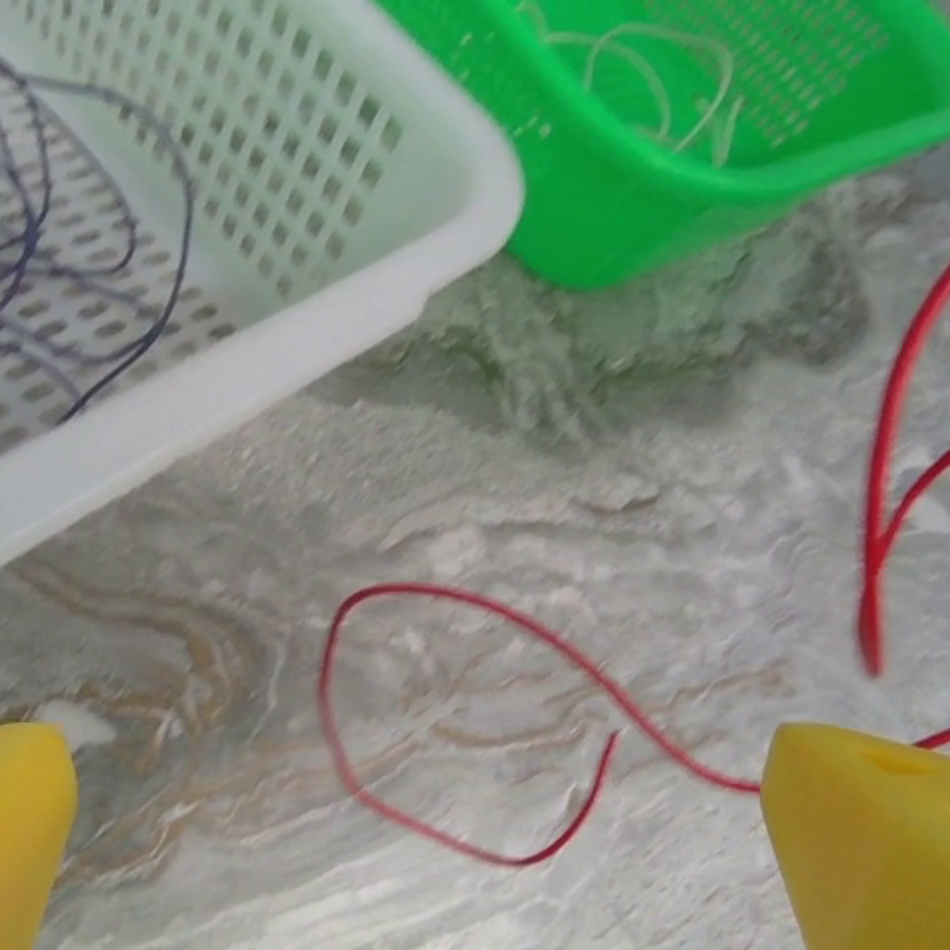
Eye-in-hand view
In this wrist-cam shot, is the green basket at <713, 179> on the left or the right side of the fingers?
right
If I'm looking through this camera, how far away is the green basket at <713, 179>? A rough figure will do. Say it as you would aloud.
twenty-five centimetres
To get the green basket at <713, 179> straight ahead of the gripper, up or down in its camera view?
up
